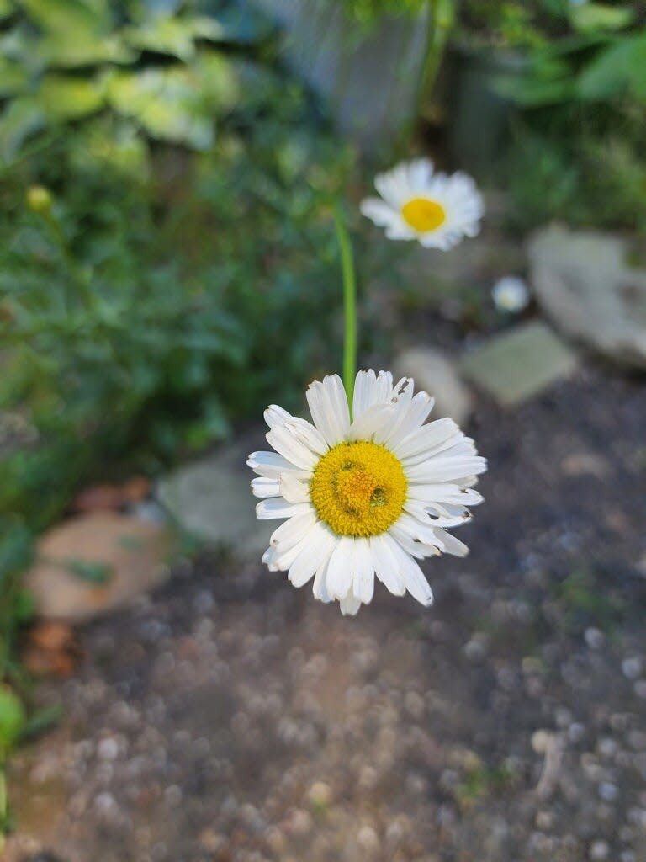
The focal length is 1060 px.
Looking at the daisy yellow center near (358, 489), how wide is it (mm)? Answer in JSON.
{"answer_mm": 20}
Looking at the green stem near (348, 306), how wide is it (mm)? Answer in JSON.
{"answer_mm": 3}
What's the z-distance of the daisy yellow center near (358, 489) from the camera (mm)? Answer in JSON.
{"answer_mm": 223}
